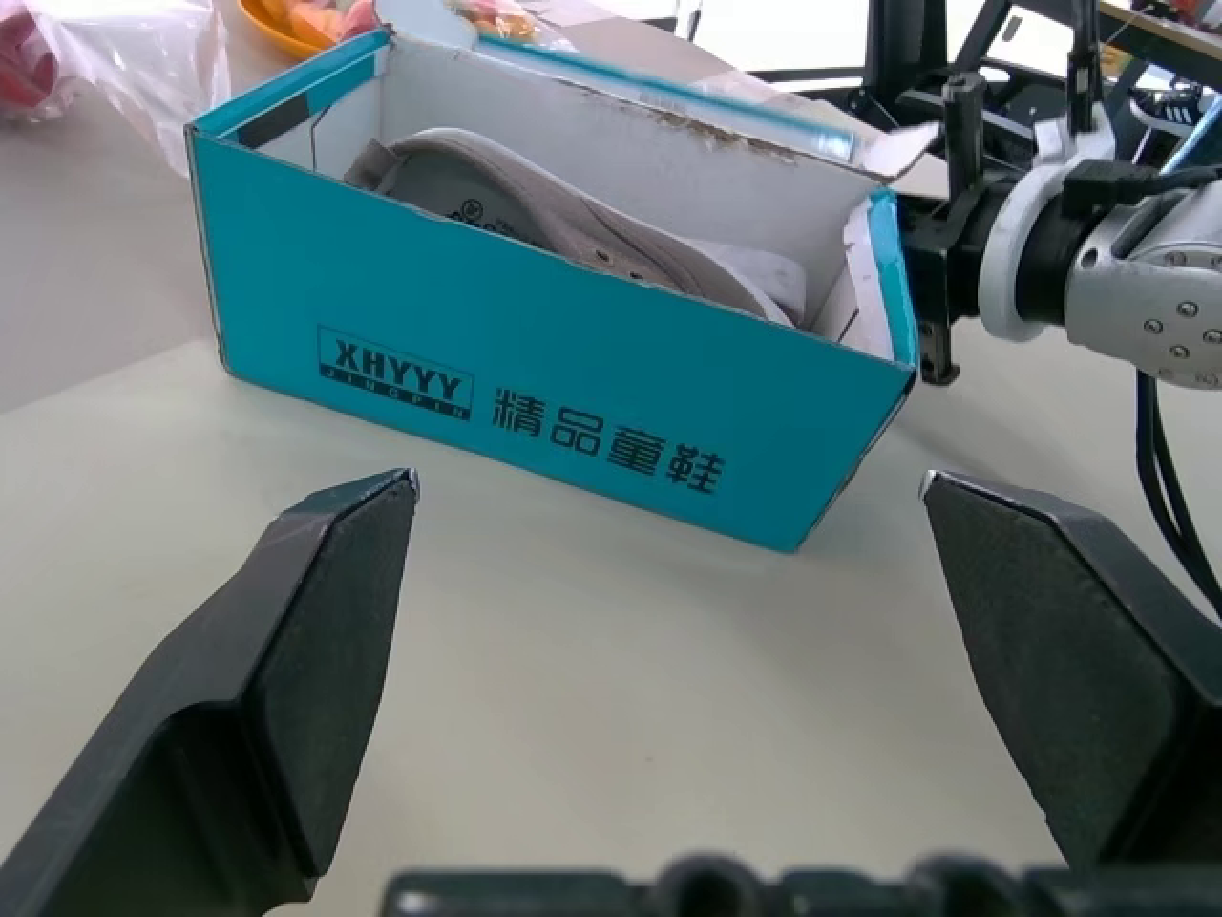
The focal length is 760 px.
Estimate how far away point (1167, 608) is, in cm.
6.6
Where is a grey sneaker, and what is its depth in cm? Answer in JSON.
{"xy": [447, 170], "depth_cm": 27.9}
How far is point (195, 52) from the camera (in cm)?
38.3
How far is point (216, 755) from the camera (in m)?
0.060
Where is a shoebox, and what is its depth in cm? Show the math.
Position in the image: (718, 419)
Edges: (195, 193), (917, 357)
Span in the image = sqrt((917 - 195)^2 + (357 - 193)^2) = 740 px
Real span: about 21.8 cm
Distance from the camera = focal length * real span / span in the image = 760 * 21.8 / 740 = 22.4 cm
